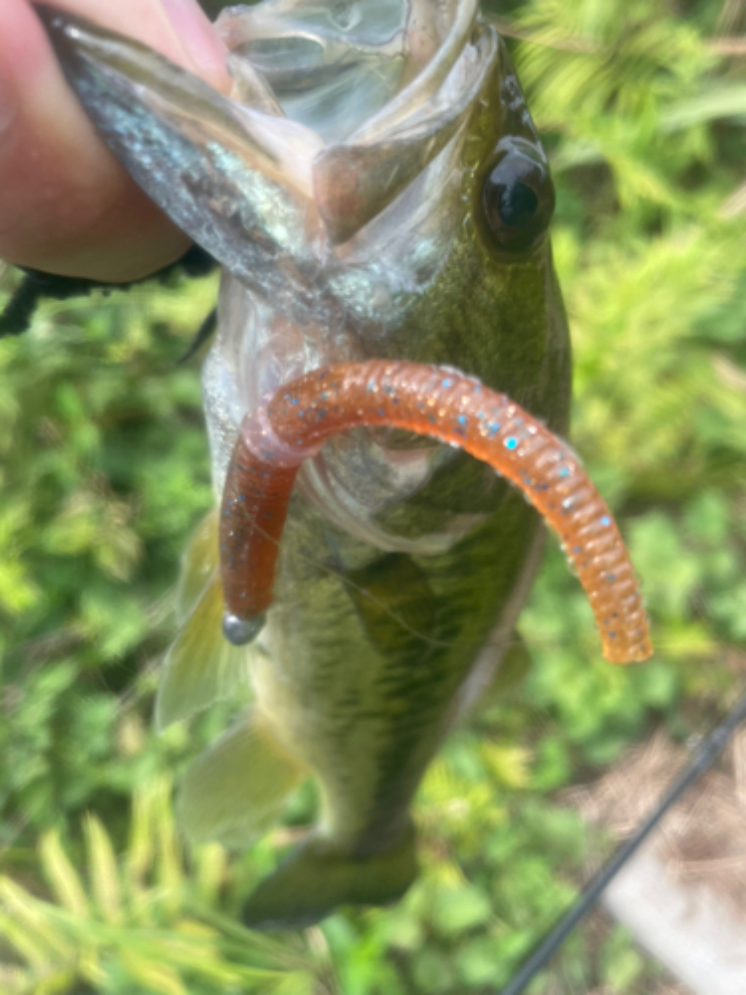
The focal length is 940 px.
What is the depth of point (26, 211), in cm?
15.7
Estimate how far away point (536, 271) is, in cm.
16.1
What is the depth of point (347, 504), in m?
0.168
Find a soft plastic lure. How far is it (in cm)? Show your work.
Pixel: (448, 424)
Opposite edges: (233, 452), (615, 524)
Span in the image = √((615 - 233)² + (524 - 452)²) = 389 px
True span ≈ 5.3 cm
Distance = focal length · true span / span in the image = 940 · 5.3 / 389 = 12.8 cm
